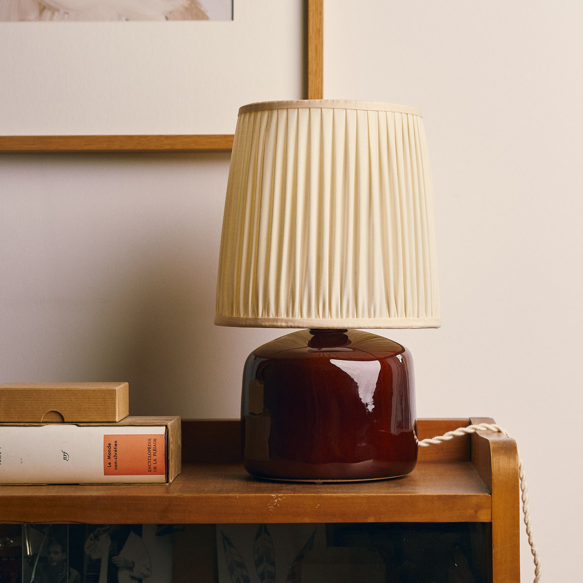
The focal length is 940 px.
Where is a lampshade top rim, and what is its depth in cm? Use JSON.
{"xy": [331, 106], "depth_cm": 82.3}
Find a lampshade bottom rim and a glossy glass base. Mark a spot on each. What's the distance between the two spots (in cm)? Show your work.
Lampshade bottom rim: pixel (330, 322), depth: about 79.9 cm
Glossy glass base: pixel (329, 408), depth: about 84.2 cm
Difference across the image: about 7.8 cm
Depth difference = 84.2 - 79.9 = 4.3 cm
Straight-line distance = sqrt(difference across the image^2 + depth difference^2) = sqrt(7.8^2 + 4.3^2) = 8.9 cm
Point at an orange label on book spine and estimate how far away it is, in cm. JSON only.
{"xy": [134, 455], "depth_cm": 85.8}
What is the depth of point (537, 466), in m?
1.059
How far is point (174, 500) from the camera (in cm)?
81.4
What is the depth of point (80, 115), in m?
1.057
